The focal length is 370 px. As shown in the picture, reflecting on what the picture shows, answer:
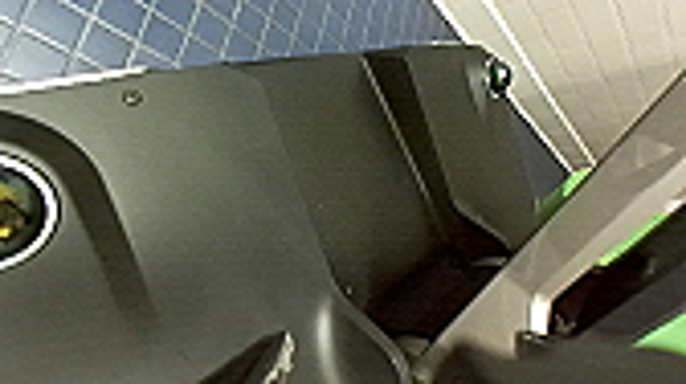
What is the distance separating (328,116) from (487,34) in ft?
2.90

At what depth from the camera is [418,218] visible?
41.7 centimetres

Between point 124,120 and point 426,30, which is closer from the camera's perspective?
point 124,120

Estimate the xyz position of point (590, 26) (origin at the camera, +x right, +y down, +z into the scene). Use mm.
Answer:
(651, -452, 939)

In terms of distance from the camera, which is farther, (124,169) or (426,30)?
(426,30)

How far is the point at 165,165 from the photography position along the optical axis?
22.8 centimetres

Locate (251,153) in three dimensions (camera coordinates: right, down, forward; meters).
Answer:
(-0.063, -0.035, 0.267)

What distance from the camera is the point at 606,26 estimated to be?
0.93 metres

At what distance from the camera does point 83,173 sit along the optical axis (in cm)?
19.9

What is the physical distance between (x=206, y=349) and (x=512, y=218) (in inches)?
16.91

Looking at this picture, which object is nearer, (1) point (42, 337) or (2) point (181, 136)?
(1) point (42, 337)

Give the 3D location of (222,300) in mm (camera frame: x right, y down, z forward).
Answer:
(-75, 64, 237)

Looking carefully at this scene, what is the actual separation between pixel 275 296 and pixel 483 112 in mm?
384

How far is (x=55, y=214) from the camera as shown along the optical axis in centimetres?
18.6

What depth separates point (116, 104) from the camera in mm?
215

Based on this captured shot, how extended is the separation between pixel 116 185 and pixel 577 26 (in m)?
1.15

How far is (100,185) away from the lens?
0.20 metres

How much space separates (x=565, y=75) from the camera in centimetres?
112.4

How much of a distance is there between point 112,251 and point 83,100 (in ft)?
0.28

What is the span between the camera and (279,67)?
358 millimetres

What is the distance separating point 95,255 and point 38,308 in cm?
3.4

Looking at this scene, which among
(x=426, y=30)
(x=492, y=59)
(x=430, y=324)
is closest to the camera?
(x=430, y=324)

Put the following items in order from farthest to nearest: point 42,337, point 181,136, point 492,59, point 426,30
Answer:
point 426,30 > point 492,59 > point 181,136 > point 42,337
